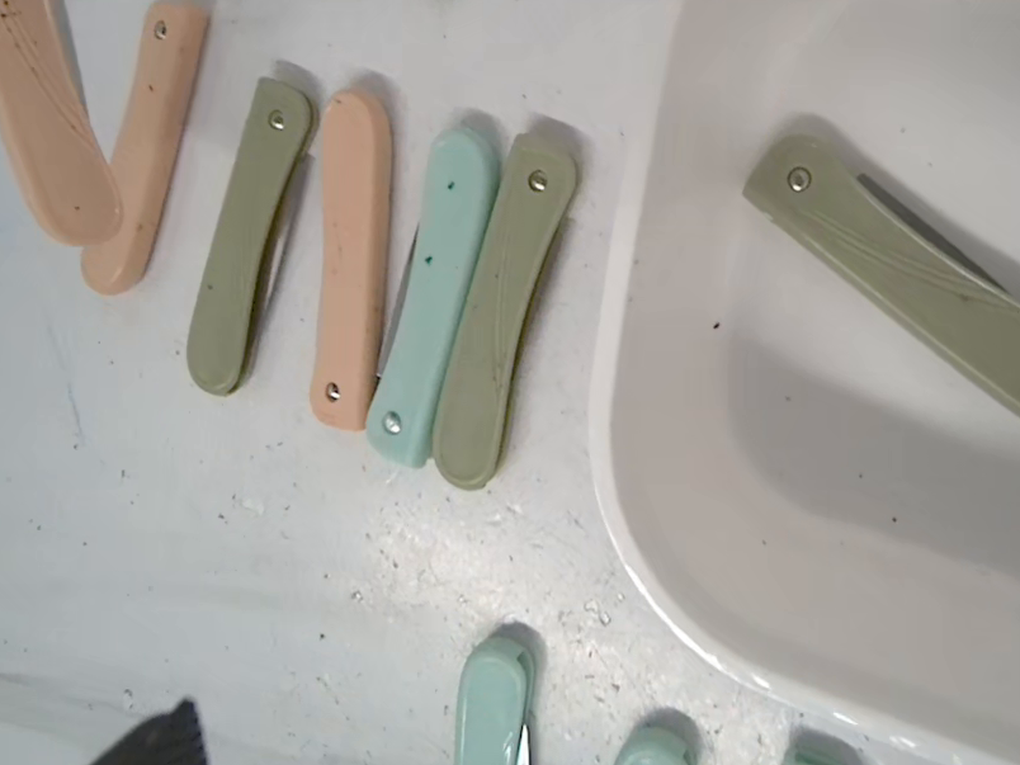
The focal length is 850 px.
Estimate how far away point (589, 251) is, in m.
0.255
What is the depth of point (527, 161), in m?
0.253
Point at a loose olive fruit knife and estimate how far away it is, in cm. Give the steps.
Pixel: (939, 287)
Edges: (906, 329), (964, 256)
Size in pixels = √((964 - 906)² + (329 - 256)²) = 93 px
Real size ≈ 2.2 cm
Distance = focal length · real size / size in pixels = 850 · 2.2 / 93 = 20.1 cm
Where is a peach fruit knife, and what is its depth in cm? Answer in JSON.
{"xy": [34, 109], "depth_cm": 22.5}
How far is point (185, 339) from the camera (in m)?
0.305
